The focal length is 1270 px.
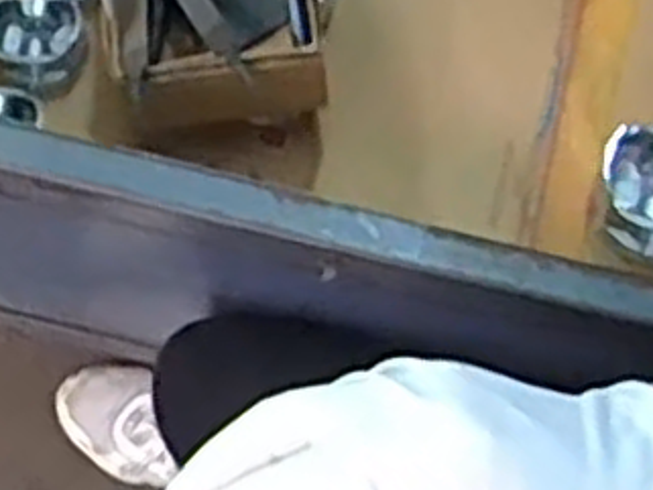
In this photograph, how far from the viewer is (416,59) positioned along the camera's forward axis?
107.1 centimetres

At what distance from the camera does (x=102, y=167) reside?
0.56m

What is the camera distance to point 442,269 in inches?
21.24

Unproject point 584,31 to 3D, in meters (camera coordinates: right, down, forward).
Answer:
(0.158, -0.130, 0.767)

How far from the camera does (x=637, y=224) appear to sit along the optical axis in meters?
0.69

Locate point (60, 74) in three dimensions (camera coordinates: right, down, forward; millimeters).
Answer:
(-207, -133, 995)

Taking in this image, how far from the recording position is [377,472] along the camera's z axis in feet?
1.12

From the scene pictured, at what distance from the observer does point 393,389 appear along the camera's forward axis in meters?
0.35

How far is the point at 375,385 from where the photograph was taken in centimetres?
35.5

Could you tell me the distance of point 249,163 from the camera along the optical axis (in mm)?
1025

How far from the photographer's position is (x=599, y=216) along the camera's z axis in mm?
726
